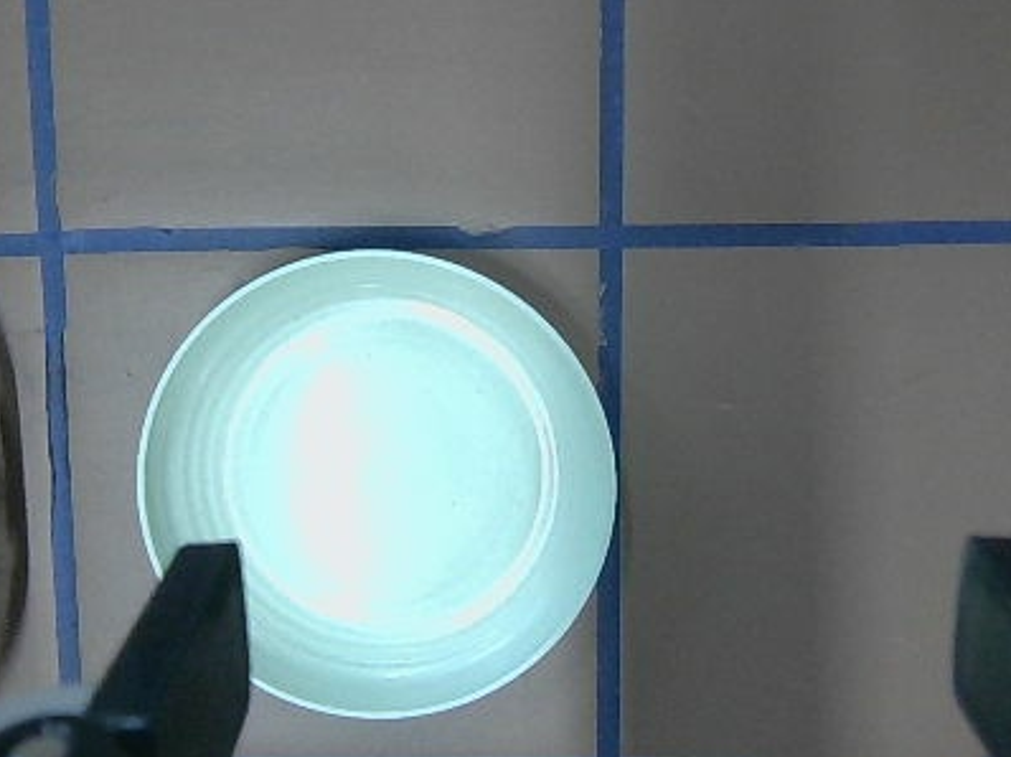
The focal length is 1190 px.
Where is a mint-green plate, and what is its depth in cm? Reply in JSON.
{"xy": [372, 420], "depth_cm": 50.7}
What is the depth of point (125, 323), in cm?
51.1
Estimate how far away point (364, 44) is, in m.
0.495
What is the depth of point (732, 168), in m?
0.498
